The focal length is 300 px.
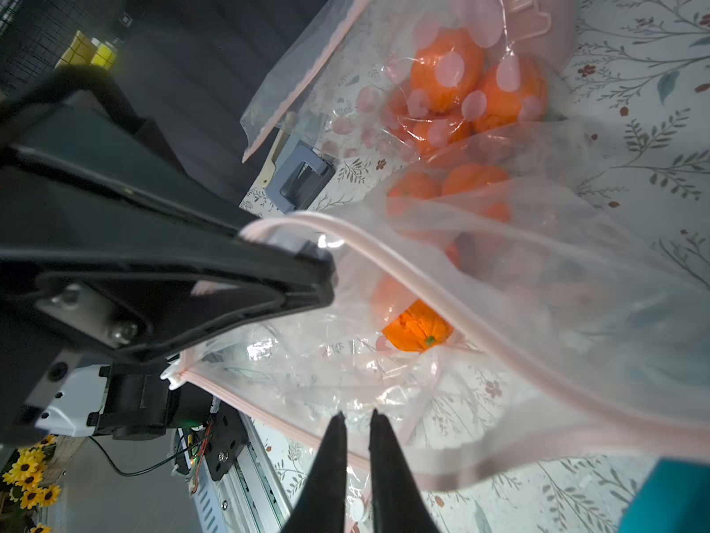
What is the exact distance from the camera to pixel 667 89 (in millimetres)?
255

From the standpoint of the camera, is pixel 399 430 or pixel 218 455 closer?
pixel 399 430

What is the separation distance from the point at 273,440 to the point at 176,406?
14.1 centimetres

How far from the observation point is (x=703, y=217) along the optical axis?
0.709ft

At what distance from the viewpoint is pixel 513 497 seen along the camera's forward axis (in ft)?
0.751

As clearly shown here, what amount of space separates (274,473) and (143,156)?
15.27 inches

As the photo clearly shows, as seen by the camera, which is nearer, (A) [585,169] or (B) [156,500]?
(A) [585,169]

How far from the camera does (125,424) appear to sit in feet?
1.165

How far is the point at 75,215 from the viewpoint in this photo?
0.232 feet

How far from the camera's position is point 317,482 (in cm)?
6.8

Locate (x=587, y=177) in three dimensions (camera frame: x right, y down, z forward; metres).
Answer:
(0.215, -0.077, 0.269)

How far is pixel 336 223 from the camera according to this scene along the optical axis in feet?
0.263

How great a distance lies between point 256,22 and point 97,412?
61.0cm

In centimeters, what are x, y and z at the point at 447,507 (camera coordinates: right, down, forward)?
(7.8, 18.9, 25.1)

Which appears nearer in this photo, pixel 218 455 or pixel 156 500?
pixel 218 455

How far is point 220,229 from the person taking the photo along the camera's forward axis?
7.8 centimetres

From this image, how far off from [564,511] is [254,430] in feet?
1.127
